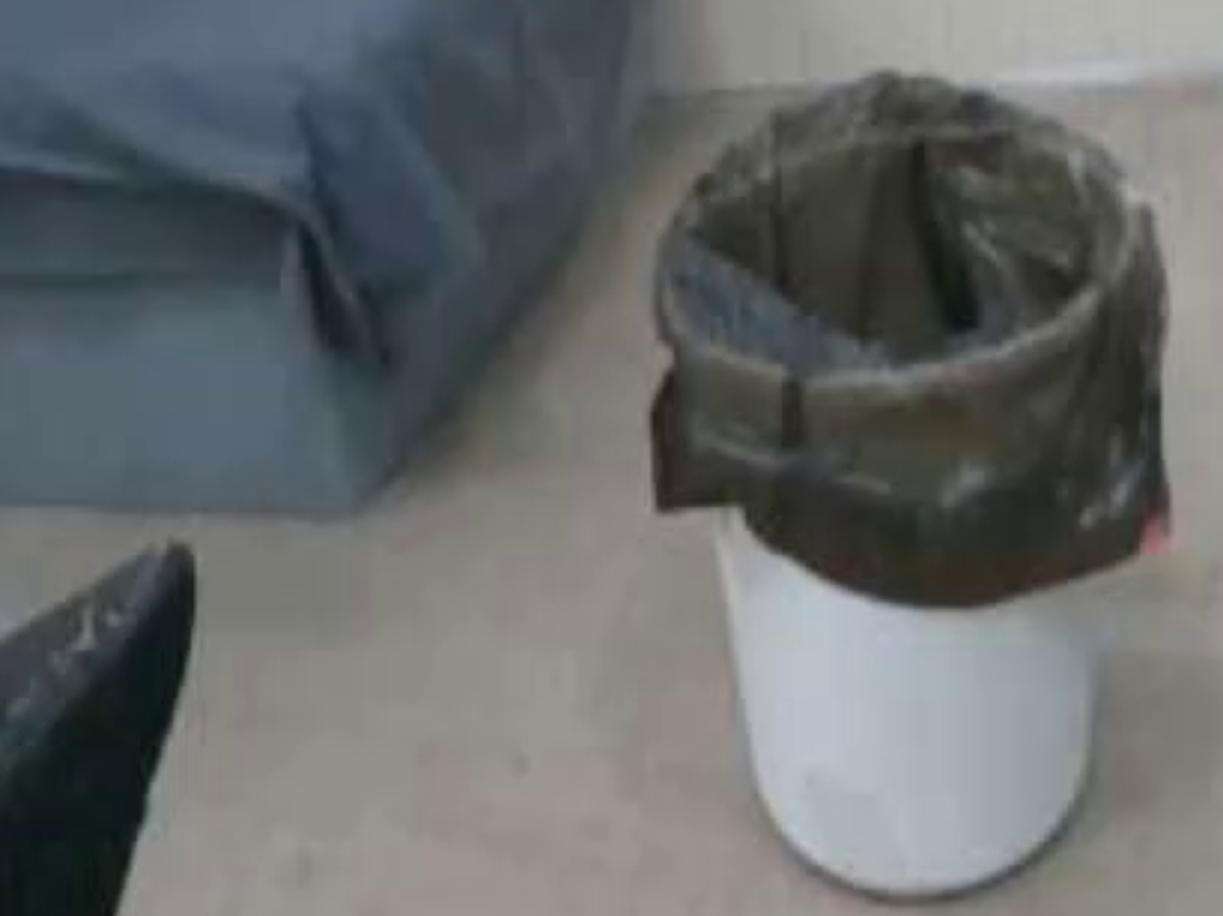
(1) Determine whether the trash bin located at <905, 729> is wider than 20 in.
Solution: nope
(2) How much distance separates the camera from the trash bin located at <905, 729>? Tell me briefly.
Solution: About 29.5 in.
